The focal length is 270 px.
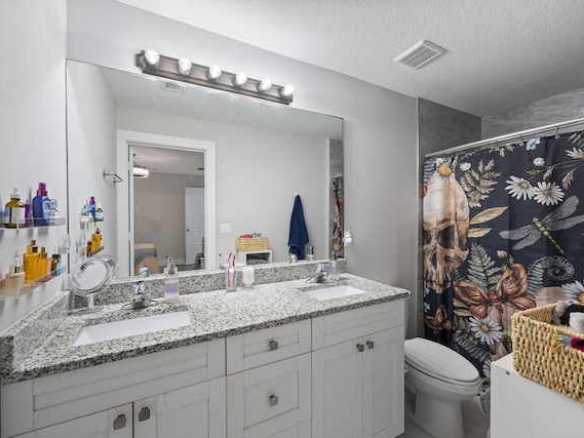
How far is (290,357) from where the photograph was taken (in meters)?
1.20

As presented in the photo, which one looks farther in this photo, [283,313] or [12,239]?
[283,313]

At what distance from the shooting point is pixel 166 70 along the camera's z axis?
143 cm

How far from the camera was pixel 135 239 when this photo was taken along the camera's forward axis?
4.77 feet

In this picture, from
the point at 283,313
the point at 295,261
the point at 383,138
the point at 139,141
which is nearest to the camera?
the point at 283,313

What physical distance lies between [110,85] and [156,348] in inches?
50.3

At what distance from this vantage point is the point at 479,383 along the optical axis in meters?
1.48

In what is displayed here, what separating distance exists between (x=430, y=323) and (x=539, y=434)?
5.33ft

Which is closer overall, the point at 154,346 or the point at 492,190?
the point at 154,346

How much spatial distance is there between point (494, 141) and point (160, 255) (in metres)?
2.39

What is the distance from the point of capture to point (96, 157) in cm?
139

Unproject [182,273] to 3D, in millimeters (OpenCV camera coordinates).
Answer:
(-613, 303, 1523)

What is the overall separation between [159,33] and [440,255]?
8.04 ft

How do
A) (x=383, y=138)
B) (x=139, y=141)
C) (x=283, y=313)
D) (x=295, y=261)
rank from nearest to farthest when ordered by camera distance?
1. (x=283, y=313)
2. (x=139, y=141)
3. (x=295, y=261)
4. (x=383, y=138)

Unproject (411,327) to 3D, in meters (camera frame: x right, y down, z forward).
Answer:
(1.01, 0.93, 2.32)

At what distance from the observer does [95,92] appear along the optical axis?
134cm

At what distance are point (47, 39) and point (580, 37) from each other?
8.76 feet

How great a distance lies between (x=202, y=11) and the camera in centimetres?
141

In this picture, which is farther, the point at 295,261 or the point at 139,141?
the point at 295,261

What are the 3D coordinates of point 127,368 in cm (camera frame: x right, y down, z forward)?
(-55, 50, 92)

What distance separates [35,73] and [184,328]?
1.08 meters

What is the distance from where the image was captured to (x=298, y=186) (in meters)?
1.91

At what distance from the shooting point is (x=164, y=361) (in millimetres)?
964
